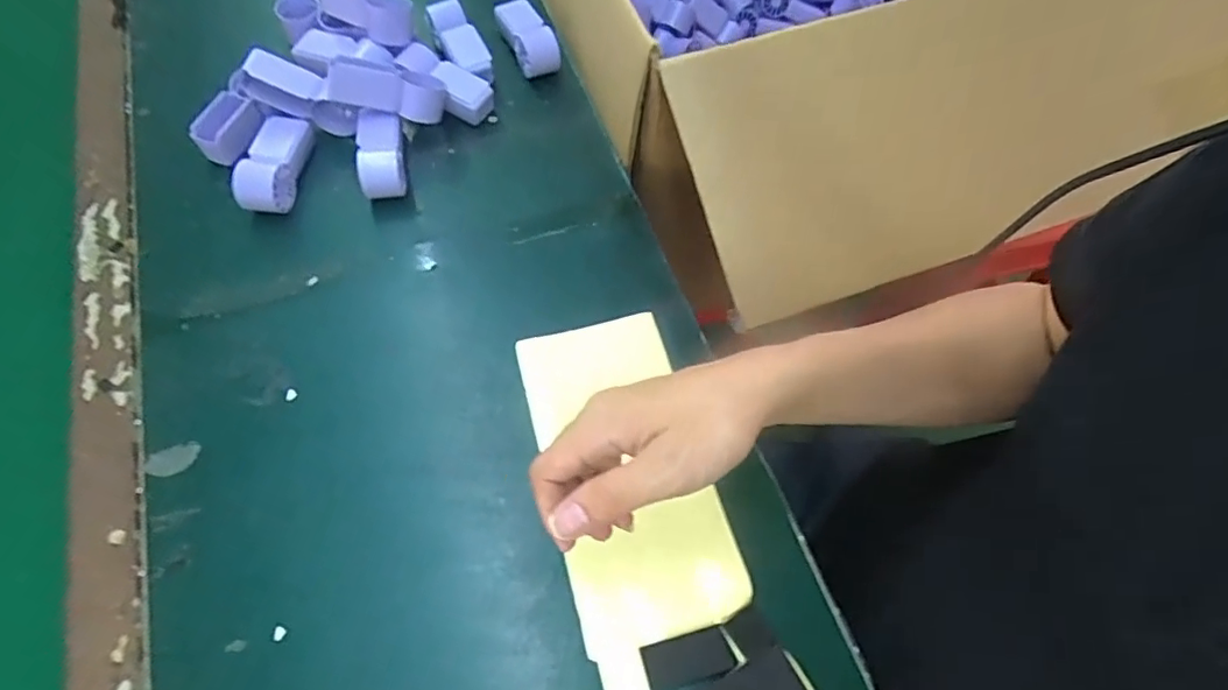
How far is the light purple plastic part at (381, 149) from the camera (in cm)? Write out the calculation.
Endpoints: (376, 110), (383, 199)
True size ≈ 7.5 cm
Size in pixels = √((383 − 376)² + (199 − 110)²) = 89 px
Focal length ≈ 650 px
Distance = focal length × true size ÷ size in pixels = 650 × 7.5 ÷ 89 = 54.8 cm
